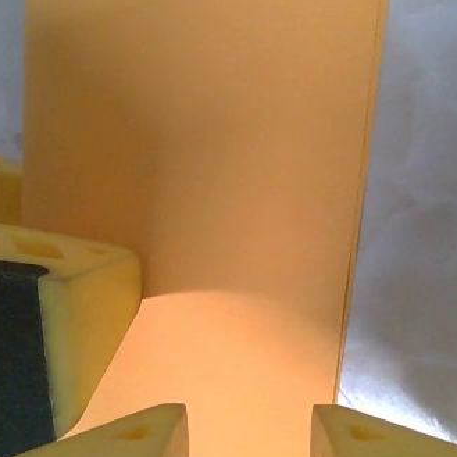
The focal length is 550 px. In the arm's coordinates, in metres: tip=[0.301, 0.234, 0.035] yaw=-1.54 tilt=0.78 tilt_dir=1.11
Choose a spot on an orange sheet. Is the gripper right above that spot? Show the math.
Orange sheet: at (206, 31)
Spot straight below the gripper: (329, 386)
Gap right in the image ≈ -0.032 m
Gap up in the image ≈ 0.075 m
Image right, in the arm's axes = (cos(yaw), sin(yaw)) = (cos(-1.54), sin(-1.54)) = (0.031, -1.000)
Image up, in the arm's axes = (-sin(yaw), cos(yaw)) = (1.000, 0.031)
Move = gap right · image right + gap up · image up = -0.032 · (0.031, -1.000) + 0.075 · (1.000, 0.031) = (0.074, 0.034) m
Target = tip + move = (0.301, 0.234) + (0.074, 0.034) = (0.375, 0.268) m
Length of the move = √(0.074² + 0.034²) = 0.081 m
Lined up (within 0.02 m)? 0.081 ≥ 0.02, so no
